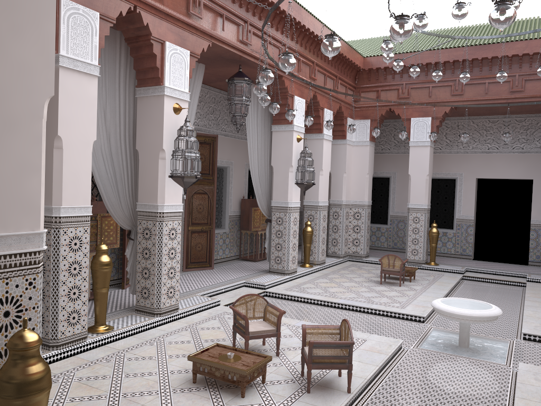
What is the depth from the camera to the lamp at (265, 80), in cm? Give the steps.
Edge pixels: (263, 46), (263, 107)
True size parallel to the image plane ≈ 38.9 cm
Size in pixels = 107 - 46 = 61 px
Focal length ≈ 470 px
Distance from the camera = focal length × true size / size in pixels = 470 × 38.9 / 61 = 299.7 cm
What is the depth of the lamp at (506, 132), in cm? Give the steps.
Edge pixels: (508, 104), (510, 139)
True size parallel to the image plane ≈ 33.8 cm
Size in pixels = √((510 - 508)² + (139 - 104)²) = 35 px
Distance from the camera = focal length × true size / size in pixels = 470 × 33.8 / 35 = 453.9 cm
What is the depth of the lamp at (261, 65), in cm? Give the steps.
Edge pixels: (260, 42), (260, 96)
True size parallel to the image plane ≈ 30.9 cm
Size in pixels = 96 - 42 = 54 px
Distance from the camera = focal length × true size / size in pixels = 470 × 30.9 / 54 = 268.9 cm
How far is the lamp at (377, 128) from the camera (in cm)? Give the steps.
Edge pixels: (376, 99), (379, 135)
True size parallel to the image plane ≈ 34.5 cm
Size in pixels = √((379 - 376)² + (135 - 99)²) = 36 px
Distance from the camera = focal length × true size / size in pixels = 470 × 34.5 / 36 = 450.4 cm
